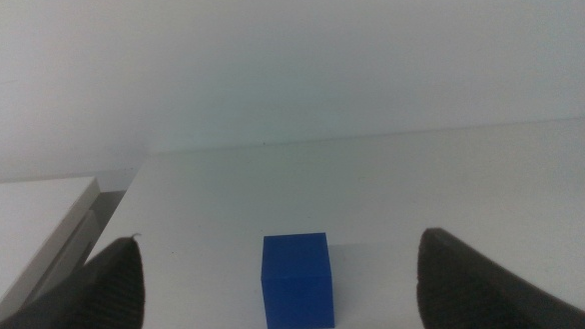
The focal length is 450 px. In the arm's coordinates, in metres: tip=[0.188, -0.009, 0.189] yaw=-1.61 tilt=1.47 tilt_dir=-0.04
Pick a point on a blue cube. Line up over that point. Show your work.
Blue cube: at (295, 264)
Spot straight below the gripper: below the image
Error right in the image ≈ 0.010 m
Error up in the image ≈ 0.156 m
Image right, in the arm's axes = (cos(yaw), sin(yaw)) = (cos(-1.61), sin(-1.61)) = (-0.039, -0.999)
Image up, in the arm's axes = (-sin(yaw), cos(yaw)) = (0.999, -0.039)
Move = error right × image right + error up × image up = 0.010 × (-0.039, -0.999) + 0.156 × (0.999, -0.039) = (0.155, -0.016) m
Target = tip + move = (0.188, -0.009) + (0.155, -0.016) = (0.343, -0.025) m
Distance to move = √(0.155² + (-0.016)²) = 0.156 m
Lined up already (within 0.02 m)? 0.156 ≥ 0.02, so no
